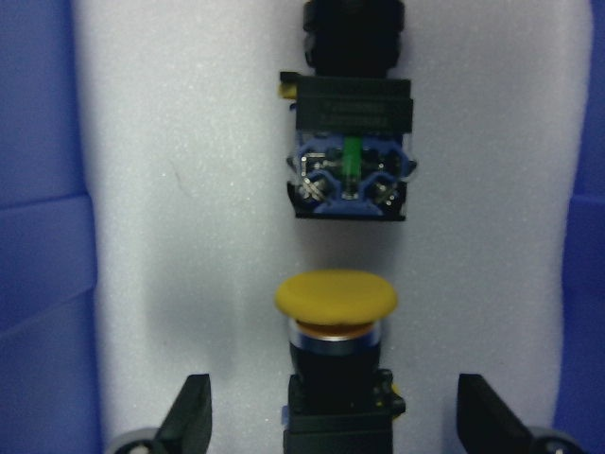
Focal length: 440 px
Input: What is the depth value of the spot at pixel (503,299) (inches)? Format: JSON
Output: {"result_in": 6}
Input: What is the depth value of the spot at pixel (555,346) (inches)? Format: JSON
Output: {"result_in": 6}
Input: What is the depth value of the spot at pixel (95,23) (inches)? Format: JSON
Output: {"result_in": 6}
Input: What is the depth value of the spot at pixel (349,38) (inches)? Format: JSON
Output: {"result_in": 5}
Input: What is the depth value of the spot at pixel (108,259) (inches)? Format: JSON
Output: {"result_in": 6}
Input: What is the depth value of the spot at pixel (309,48) (inches)? Format: JSON
Output: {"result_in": 5}
